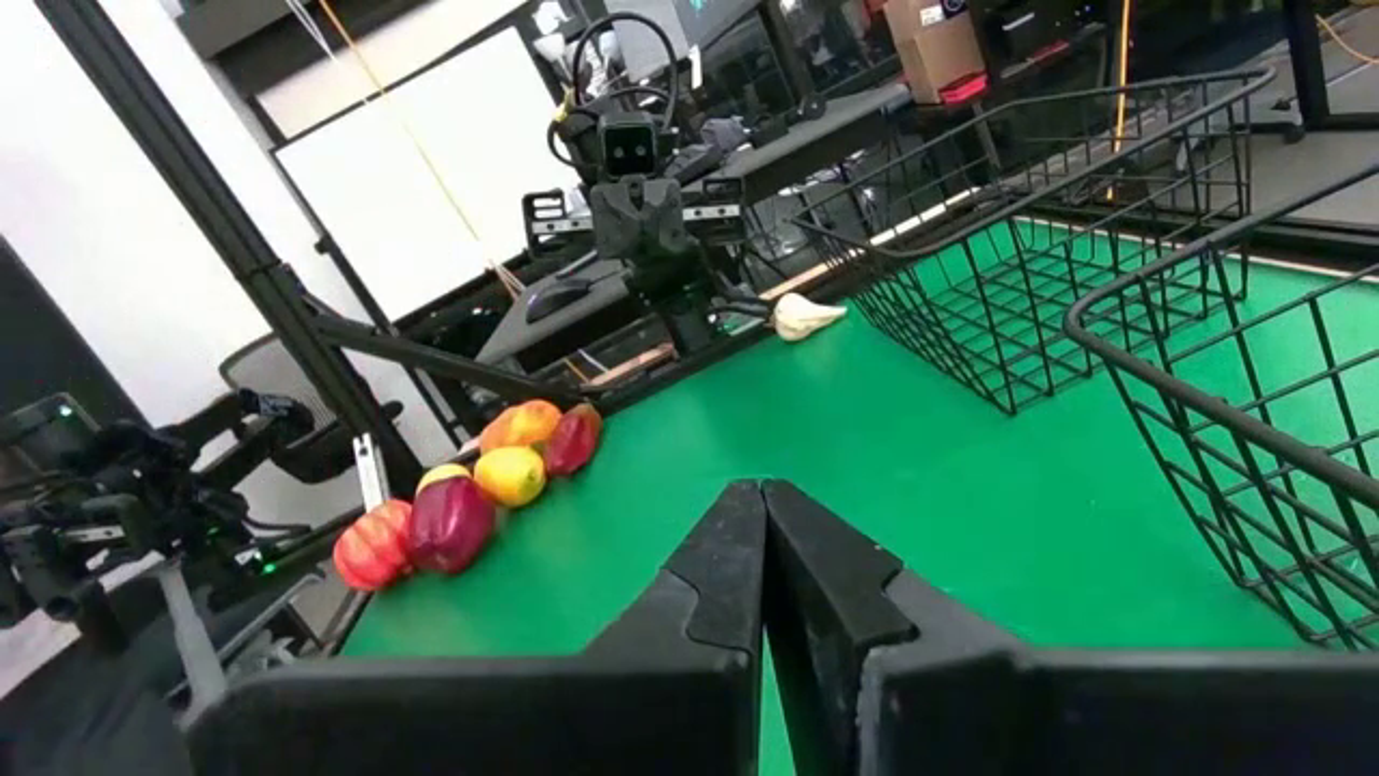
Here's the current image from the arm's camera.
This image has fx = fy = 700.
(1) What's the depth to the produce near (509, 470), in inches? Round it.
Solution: ~26 in
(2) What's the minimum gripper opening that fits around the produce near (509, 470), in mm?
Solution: ~66 mm
